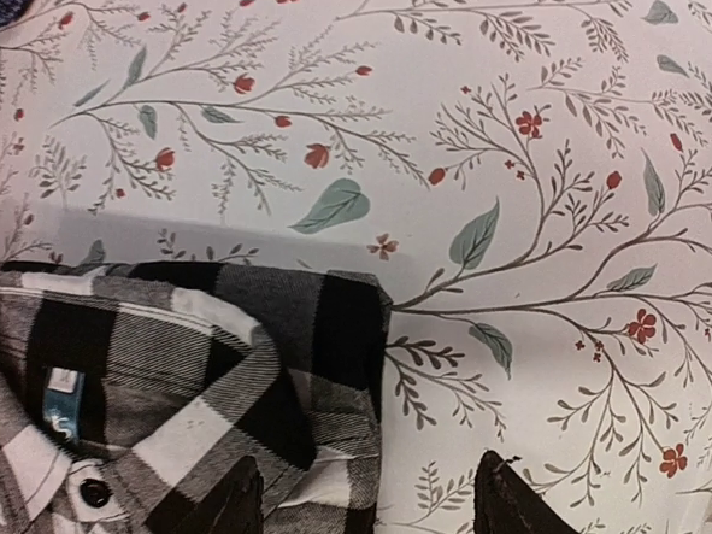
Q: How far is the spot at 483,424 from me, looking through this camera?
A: 6.2 in
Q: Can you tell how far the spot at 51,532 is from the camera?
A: 4.6 in
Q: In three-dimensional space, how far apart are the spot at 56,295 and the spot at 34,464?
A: 2.7 in
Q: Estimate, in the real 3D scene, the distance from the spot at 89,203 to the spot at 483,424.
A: 8.7 in
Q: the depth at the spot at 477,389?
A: 6.3 in
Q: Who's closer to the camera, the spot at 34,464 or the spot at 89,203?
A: the spot at 34,464
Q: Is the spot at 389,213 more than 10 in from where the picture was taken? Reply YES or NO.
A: NO
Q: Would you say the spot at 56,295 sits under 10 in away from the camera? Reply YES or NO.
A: YES
